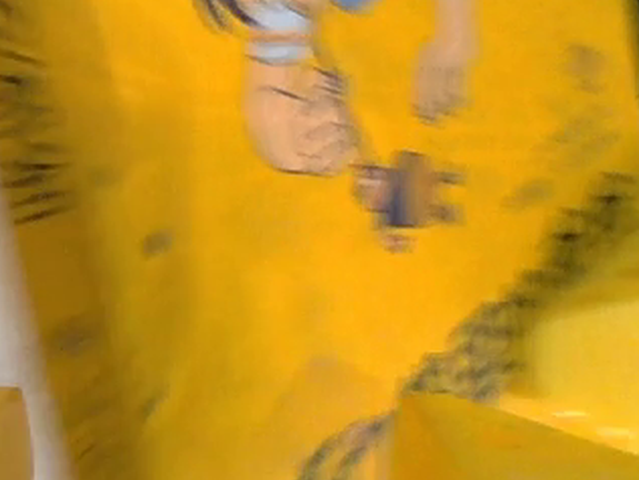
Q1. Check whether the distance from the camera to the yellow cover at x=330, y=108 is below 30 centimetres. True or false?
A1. true

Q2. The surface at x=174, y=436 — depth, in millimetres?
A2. around 94 millimetres

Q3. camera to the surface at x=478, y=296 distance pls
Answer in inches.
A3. around 5.7 inches

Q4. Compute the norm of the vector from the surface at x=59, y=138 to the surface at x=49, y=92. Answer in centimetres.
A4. around 0.5 centimetres

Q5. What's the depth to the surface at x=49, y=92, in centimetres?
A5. around 7.9 centimetres

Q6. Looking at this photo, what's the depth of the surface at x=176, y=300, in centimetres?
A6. around 9.4 centimetres

